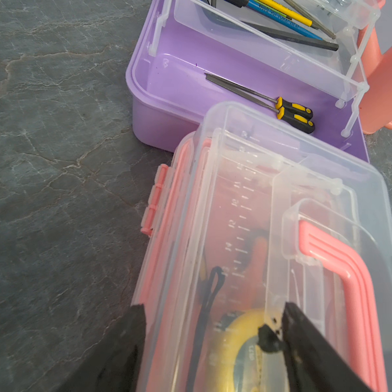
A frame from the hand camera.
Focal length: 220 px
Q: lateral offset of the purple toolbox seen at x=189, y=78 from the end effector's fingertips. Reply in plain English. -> The arm's lateral step to align the jaws with the purple toolbox seen at x=189, y=78 is 2.3 centimeters left.
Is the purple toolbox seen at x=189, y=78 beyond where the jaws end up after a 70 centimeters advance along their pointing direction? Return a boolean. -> false
